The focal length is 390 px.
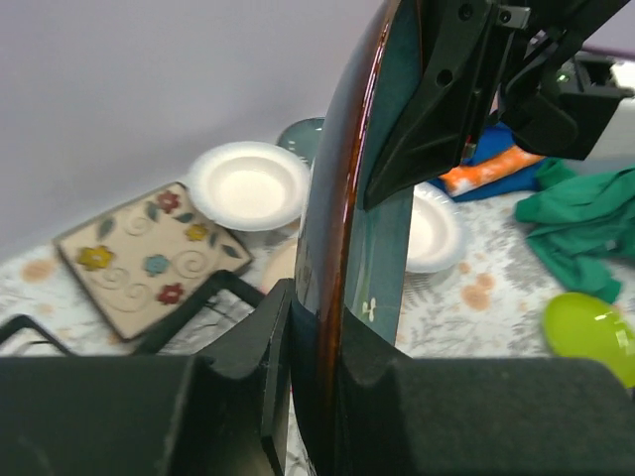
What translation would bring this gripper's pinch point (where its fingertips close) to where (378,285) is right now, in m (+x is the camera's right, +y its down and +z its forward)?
(0.042, 0.008, 0.082)

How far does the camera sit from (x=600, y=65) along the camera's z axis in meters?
0.290

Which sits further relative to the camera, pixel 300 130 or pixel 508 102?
pixel 300 130

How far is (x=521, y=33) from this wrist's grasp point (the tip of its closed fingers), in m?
0.248

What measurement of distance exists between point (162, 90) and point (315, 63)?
0.316 metres

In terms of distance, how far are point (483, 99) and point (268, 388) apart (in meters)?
0.232

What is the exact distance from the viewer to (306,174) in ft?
2.229

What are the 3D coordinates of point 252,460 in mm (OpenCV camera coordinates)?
(-10, 37, 65)

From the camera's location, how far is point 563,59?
0.271 metres

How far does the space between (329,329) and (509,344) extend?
0.571m

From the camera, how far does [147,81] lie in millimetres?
555

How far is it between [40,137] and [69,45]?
12.7 centimetres

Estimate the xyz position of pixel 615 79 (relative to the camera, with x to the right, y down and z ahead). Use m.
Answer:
(0.224, -0.118, 0.281)

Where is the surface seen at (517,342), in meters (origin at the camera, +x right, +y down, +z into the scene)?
(0.307, 0.150, 0.571)

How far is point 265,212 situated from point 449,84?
465 mm

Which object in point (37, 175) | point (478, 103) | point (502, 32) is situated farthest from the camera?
point (37, 175)

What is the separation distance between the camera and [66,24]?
447 millimetres

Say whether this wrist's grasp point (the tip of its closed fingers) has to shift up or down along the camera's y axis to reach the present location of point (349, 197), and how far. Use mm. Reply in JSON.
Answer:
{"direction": "up", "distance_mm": 28}

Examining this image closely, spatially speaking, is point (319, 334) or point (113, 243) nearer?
point (319, 334)

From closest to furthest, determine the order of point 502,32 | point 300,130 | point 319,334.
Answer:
point 319,334
point 502,32
point 300,130

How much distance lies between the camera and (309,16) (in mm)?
672

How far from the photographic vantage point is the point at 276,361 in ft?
0.253

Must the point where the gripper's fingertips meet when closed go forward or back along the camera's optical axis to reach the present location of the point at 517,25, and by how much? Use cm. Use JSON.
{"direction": "forward", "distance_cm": 5.8}

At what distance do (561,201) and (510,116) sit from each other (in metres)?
0.448

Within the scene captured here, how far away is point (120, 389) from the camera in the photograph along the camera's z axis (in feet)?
0.104

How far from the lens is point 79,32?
46.0cm

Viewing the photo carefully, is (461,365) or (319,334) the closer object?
(461,365)
